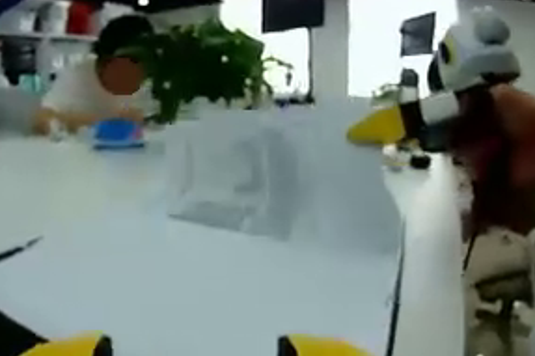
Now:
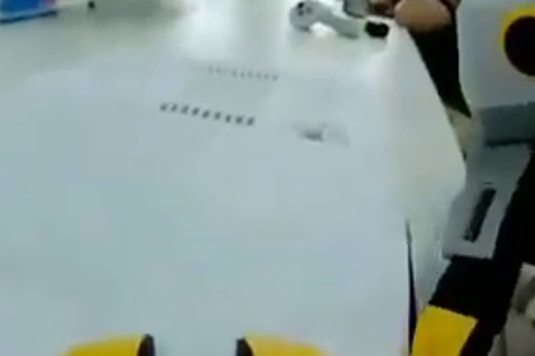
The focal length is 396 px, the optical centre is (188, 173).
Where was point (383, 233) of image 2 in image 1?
[380, 300]
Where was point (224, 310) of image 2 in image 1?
[269, 333]
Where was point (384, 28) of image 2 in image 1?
[427, 161]
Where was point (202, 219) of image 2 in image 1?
[260, 290]
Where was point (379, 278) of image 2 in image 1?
[372, 323]
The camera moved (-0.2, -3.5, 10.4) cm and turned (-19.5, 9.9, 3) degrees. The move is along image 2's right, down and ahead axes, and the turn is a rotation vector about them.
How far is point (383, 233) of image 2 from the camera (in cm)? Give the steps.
Same point in image 1: (380, 300)
Lens distortion: too large to triangulate
Estimated depth ≈ 17.0 cm
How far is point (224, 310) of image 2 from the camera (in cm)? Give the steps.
Same point in image 1: (269, 333)
Lens distortion: too large to triangulate
Estimated depth ≈ 13.6 cm
